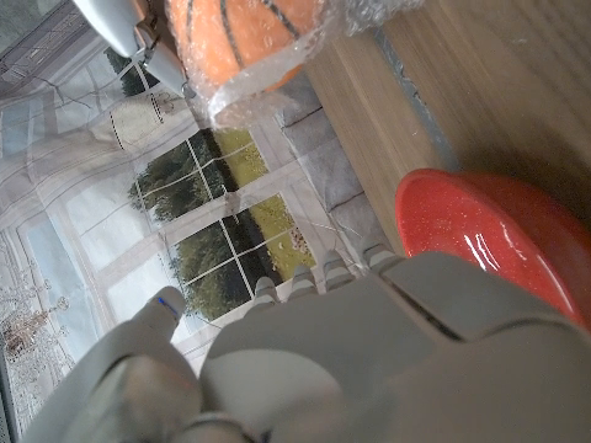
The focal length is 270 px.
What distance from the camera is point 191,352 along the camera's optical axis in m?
0.444

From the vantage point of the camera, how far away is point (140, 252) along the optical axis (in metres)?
0.477

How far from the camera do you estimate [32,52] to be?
0.662 metres

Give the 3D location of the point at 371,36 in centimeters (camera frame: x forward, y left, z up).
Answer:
(29.7, -7.4, 17.3)

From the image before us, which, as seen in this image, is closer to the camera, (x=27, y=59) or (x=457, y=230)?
(x=457, y=230)

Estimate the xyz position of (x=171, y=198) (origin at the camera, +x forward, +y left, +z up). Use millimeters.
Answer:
(501, 240, 40)

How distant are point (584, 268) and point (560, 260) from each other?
0.051 feet

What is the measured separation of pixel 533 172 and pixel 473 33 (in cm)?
8.9

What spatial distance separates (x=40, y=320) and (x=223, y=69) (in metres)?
0.640

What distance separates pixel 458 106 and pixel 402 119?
8.3 centimetres

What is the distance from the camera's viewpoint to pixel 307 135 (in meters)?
0.548

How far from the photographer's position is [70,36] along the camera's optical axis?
653mm

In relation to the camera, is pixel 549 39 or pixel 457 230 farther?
pixel 457 230

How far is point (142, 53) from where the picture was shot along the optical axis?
0.634ft

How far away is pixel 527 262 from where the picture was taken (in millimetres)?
226

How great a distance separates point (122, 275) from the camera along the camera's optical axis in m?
0.485

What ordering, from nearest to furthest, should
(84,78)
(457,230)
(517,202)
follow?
(517,202)
(457,230)
(84,78)

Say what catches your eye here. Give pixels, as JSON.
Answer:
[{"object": "glossy red plastic bowl", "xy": [511, 246]}]
